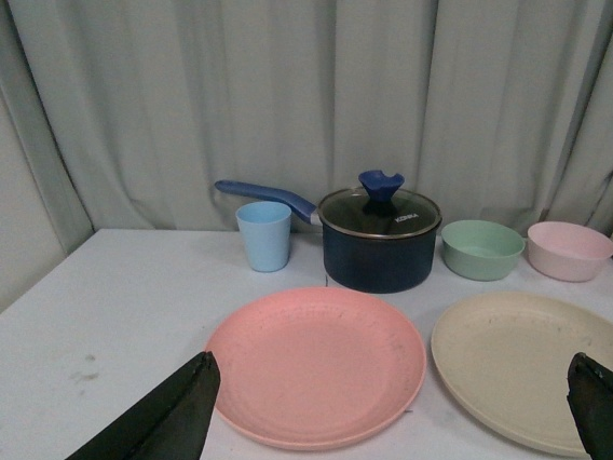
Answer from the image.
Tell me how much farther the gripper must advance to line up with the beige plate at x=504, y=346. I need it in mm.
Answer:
298 mm.
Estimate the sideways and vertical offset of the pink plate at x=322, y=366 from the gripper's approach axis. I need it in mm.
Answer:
33 mm to the left / 252 mm down.
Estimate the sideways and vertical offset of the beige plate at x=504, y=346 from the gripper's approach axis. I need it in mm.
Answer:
172 mm to the right / 253 mm down.
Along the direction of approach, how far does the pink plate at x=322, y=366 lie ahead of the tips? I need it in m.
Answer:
0.265 m.
